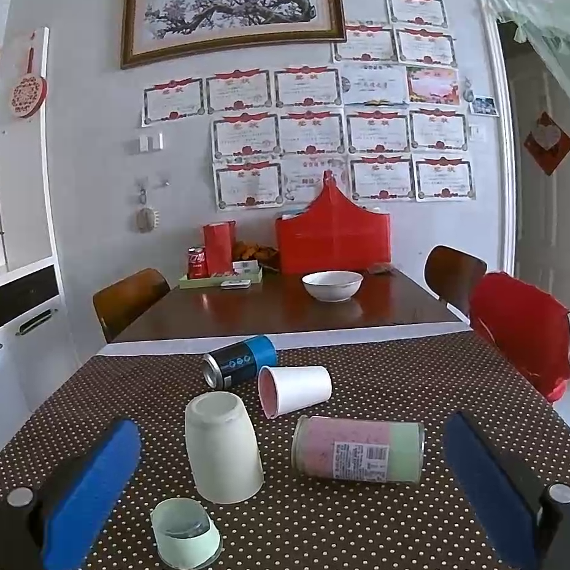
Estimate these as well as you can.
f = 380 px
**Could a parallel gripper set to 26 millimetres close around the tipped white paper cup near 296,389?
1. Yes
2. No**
2.

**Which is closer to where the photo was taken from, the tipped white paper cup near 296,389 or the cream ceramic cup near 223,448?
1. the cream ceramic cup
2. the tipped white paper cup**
1.

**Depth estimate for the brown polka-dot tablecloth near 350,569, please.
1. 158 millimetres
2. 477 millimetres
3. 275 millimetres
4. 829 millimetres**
3.

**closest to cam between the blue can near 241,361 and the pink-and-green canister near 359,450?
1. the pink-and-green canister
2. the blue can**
1.

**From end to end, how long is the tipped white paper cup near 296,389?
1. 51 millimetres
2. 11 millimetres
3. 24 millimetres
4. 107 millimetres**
4.

